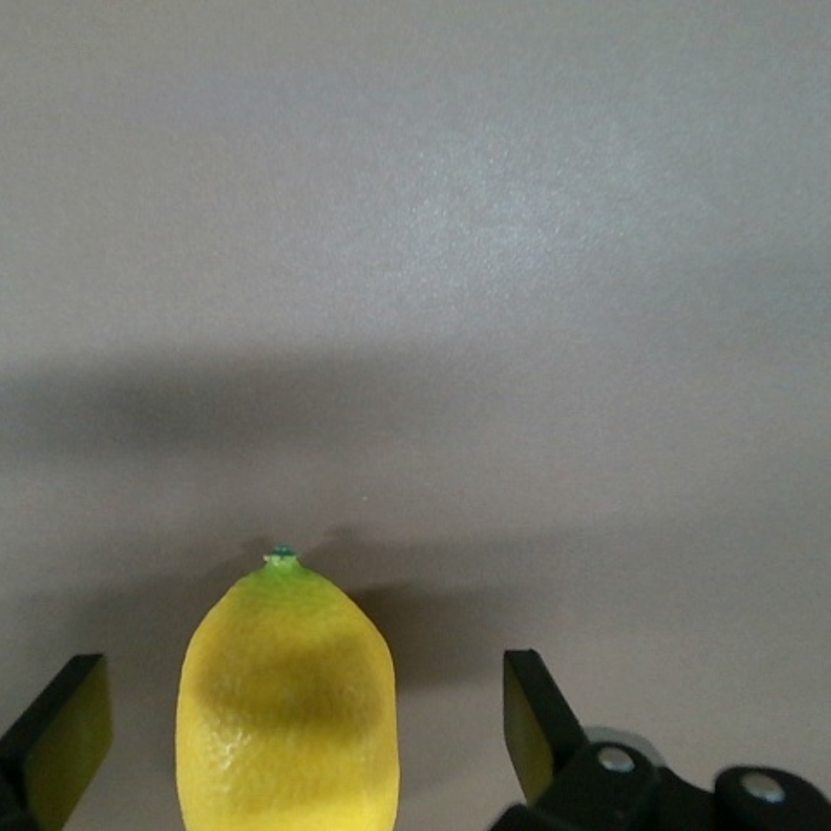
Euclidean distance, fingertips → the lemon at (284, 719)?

0.6 inches

